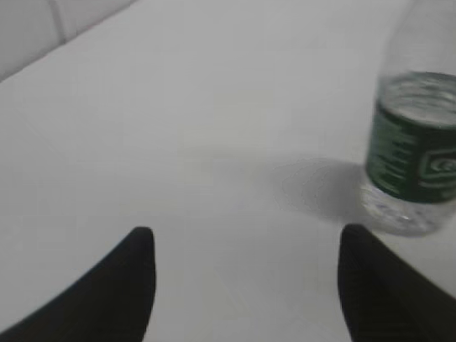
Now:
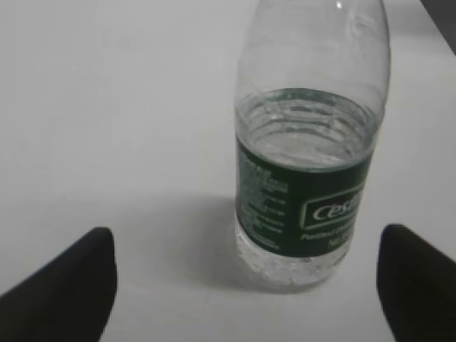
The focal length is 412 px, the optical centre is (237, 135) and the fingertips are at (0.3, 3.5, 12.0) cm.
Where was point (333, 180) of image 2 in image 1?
[455, 137]
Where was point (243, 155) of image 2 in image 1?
[381, 116]
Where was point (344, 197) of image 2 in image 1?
out of view
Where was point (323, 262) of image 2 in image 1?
[435, 211]
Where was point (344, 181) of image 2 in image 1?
out of view
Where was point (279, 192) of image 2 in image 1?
[406, 143]
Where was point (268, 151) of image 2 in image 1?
[403, 113]
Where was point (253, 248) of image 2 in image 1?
[375, 195]
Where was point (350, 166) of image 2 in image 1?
out of view
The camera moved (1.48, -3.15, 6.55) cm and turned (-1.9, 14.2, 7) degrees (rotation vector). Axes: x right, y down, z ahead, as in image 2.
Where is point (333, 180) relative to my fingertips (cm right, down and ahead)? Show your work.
Match in image 1: (455, 137)
Lens distortion: small
Corrected for the turn = (455, 137) rotated by (1.9, -14.2, -7) degrees = (336, 105)
Shift in y = 105 - 180 = -75 px
Pixels from centre = 105 - 135 = -30 px
Depth = (focal length * move down - pixels from centre * move ahead) / shift = (412 * (-3.15) - (-30) * 6.55) / (-75) = (-1297.8 - (-196.5)) / (-75) = -1101.3 / (-75) = 14.7 cm
Right of the camera = (x - centre x) * depth / focal length = (333 - 237) * 14.7 / 412 = 3.4 cm
Down from the camera = (y - centre y) * depth / focal length = (180 - 135) * 14.7 / 412 = 1.6 cm
From the fingertips = (right, down, depth) - fingertips = (3.4, 1.6, 14.7) - (0.3, 3.5, 12.0) = (3.1, -1.9, 2.7) cm
Is that point where the fingertips would close? no
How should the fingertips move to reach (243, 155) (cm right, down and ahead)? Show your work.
Match in image 1: (381, 116)
Lens distortion: small
Corrected for the turn = (381, 116) rotated by (1.9, -14.2, -7) degrees = (270, 93)
Shift in y = 93 - 155 = -62 px
Pixels from centre = 93 - 135 = -42 px
Depth = (focal length * move down - pixels from centre * move ahead) / shift = (412 * (-3.15) - (-42) * 6.55) / (-62) = (-1297.8 - (-275.1)) / (-62) = -1022.7 / (-62) = 16.5 cm
Right of the camera = (x - centre x) * depth / focal length = (243 - 237) * 16.5 / 412 = 0.2 cm
Down from the camera = (y - centre y) * depth / focal length = (155 - 135) * 16.5 / 412 = 0.8 cm
From the fingertips = (right, down, depth) - fingertips = (0.2, 0.8, 16.5) - (0.3, 3.5, 12.0) = (-0.1, -2.7, 4.5) cm
Is that point where the fingertips would close? no
